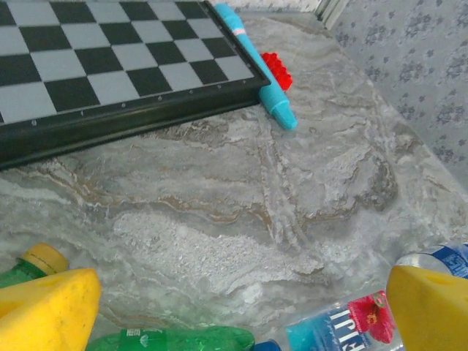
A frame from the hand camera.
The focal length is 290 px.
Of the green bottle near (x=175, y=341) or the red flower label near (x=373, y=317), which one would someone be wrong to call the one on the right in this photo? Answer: The green bottle.
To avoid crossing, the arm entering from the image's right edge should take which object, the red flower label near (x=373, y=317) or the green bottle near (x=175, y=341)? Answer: The red flower label.
